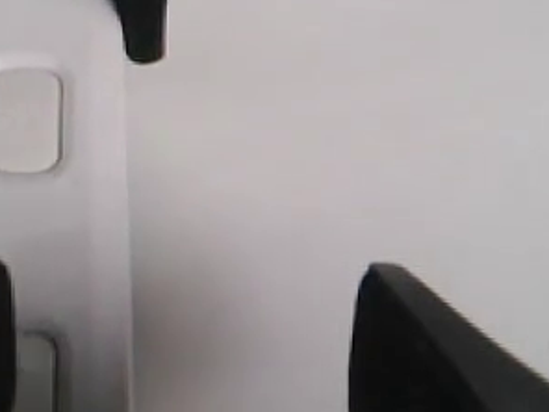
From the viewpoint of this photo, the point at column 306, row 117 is 175 mm away.
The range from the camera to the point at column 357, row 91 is 178 mm.
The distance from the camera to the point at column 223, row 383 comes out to 158 mm.
